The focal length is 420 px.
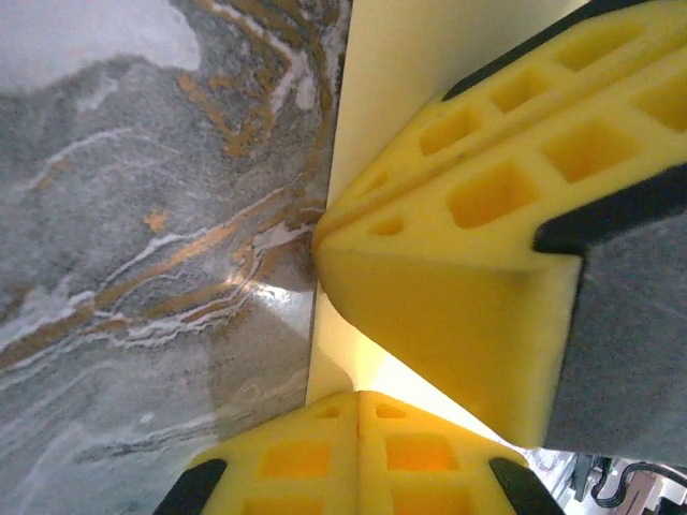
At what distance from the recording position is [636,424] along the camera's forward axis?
0.176 feet

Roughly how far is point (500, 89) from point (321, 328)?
0.171 ft

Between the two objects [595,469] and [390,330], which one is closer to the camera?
[390,330]

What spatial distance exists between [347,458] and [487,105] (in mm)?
59

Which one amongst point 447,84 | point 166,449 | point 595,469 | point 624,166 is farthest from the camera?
point 595,469

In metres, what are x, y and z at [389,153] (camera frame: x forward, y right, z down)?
(0.074, 0.007, -0.018)

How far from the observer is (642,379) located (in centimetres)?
4.8

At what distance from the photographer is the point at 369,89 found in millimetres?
71

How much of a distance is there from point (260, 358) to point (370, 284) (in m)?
0.025

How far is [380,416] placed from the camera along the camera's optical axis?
0.080 m

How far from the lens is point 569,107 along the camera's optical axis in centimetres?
5.5

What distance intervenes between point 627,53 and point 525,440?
54 mm

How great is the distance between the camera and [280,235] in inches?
2.62

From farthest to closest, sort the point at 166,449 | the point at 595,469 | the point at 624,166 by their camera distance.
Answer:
the point at 595,469 > the point at 166,449 > the point at 624,166

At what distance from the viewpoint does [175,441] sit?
0.064 meters

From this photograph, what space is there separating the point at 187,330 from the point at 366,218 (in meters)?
0.031

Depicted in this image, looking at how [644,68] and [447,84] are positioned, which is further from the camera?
[447,84]

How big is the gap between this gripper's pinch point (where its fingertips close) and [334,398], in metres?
0.011

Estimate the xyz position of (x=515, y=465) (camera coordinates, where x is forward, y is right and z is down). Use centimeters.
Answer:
(6.1, 2.4, 3.0)

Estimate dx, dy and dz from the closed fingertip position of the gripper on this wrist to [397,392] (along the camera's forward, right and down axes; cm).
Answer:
(1.3, 1.1, -0.1)

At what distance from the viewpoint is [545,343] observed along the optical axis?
0.045 meters

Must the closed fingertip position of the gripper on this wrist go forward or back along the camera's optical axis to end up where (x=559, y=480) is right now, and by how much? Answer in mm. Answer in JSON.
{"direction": "forward", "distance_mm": 219}

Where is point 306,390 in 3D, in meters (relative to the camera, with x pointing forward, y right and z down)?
(0.082, -0.008, 0.026)

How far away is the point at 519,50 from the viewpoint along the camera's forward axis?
74 mm

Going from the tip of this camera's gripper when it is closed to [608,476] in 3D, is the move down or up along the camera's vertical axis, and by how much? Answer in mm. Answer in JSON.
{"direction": "down", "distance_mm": 146}

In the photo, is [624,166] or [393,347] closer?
[624,166]
